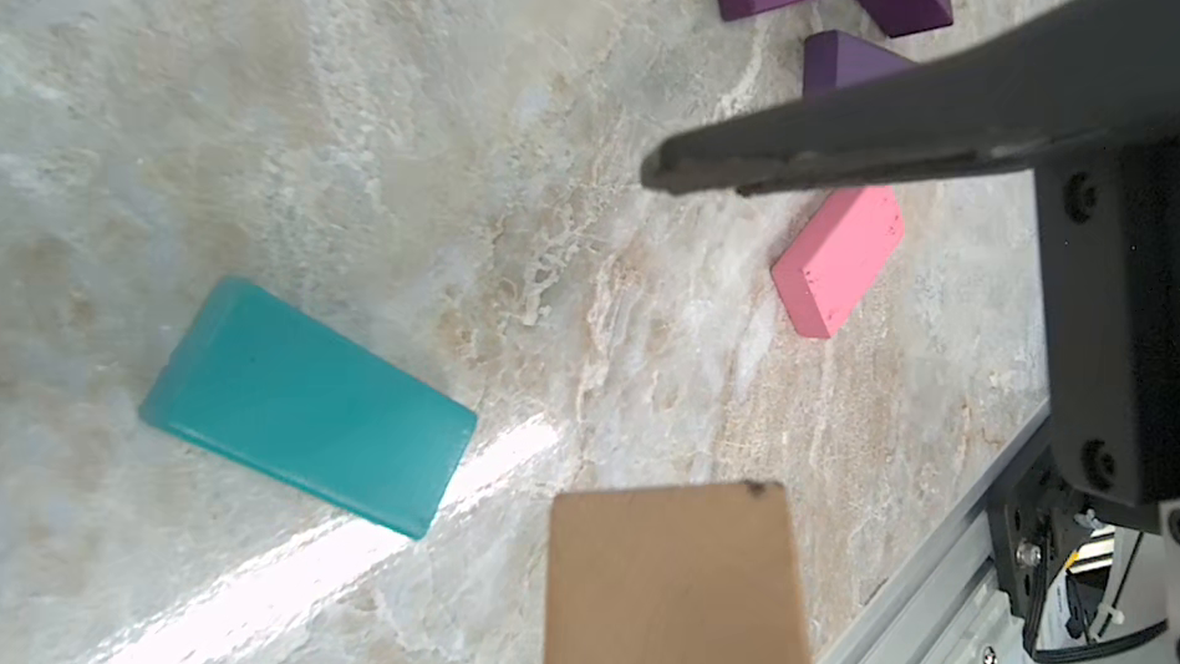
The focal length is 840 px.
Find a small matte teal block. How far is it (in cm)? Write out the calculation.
Position in the image: (270, 388)
Endpoints: (180, 343), (454, 473)
Size in pixels = √((454 − 180)² + (473 − 343)²) = 303 px
Real size ≈ 6.1 cm
Distance = focal length × real size ÷ size in pixels = 840 × 6.1 ÷ 303 = 16.9 cm
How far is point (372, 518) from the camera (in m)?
0.178
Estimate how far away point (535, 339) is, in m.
0.223
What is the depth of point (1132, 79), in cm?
8.2
